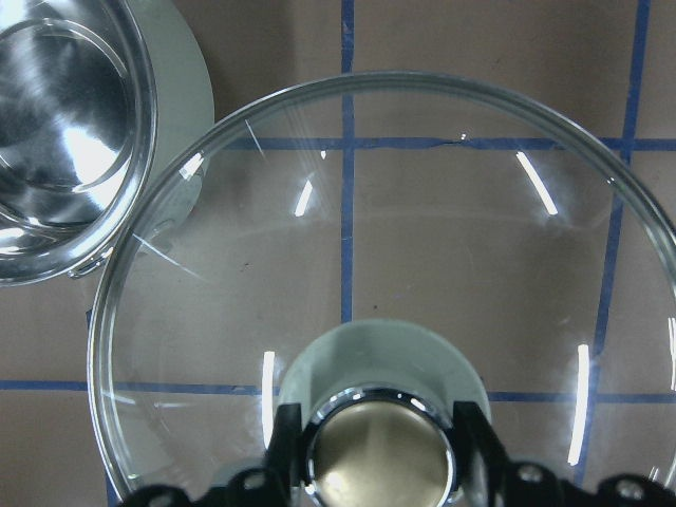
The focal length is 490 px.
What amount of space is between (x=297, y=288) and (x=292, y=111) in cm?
25.6

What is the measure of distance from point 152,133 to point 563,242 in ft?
1.125

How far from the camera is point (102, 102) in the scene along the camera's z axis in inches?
15.09

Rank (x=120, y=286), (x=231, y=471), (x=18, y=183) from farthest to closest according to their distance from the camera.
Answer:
(x=18, y=183) → (x=231, y=471) → (x=120, y=286)

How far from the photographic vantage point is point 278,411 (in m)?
0.144

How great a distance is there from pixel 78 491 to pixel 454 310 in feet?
1.433

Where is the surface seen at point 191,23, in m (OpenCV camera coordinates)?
(-0.126, -0.187, 0.402)

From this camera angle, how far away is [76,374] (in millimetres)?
483

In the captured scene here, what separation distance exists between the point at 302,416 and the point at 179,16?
31.5 centimetres

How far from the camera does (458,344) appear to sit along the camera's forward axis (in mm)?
453

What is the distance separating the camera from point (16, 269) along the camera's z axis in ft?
1.114

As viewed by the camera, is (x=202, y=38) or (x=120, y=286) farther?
(x=202, y=38)

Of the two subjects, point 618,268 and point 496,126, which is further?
point 618,268

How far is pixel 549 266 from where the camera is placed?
1.424 ft

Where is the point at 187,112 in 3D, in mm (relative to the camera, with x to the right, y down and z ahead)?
(-108, -95, 336)

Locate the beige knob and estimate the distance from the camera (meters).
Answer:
(380, 455), 0.136 meters

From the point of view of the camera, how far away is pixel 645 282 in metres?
0.433

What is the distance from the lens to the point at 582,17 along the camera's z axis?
38.8 cm
